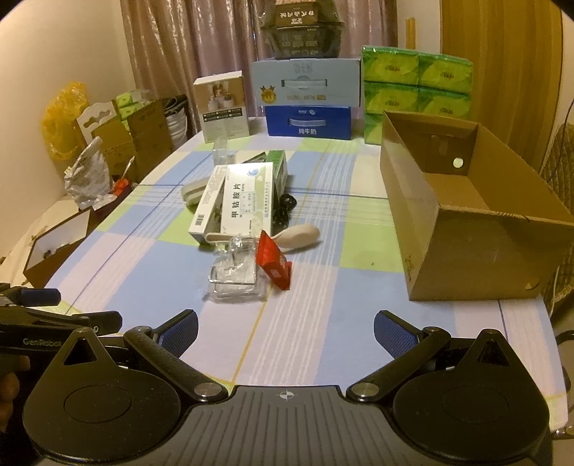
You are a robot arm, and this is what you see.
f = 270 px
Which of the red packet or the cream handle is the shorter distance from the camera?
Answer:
The red packet
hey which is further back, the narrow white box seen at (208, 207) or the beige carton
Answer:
The beige carton
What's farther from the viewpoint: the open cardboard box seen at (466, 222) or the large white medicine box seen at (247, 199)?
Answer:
The large white medicine box
